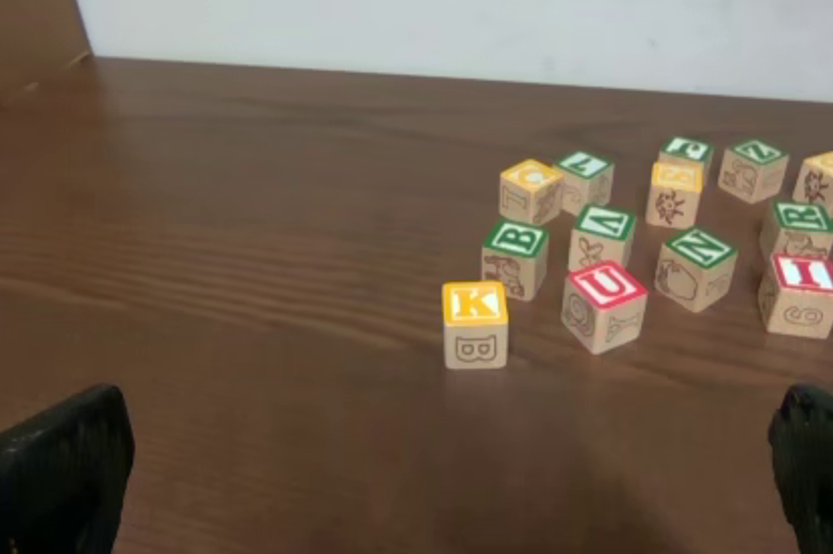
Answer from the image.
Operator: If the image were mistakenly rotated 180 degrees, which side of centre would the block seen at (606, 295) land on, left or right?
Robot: Left.
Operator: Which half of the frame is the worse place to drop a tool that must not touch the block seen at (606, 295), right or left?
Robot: Right.
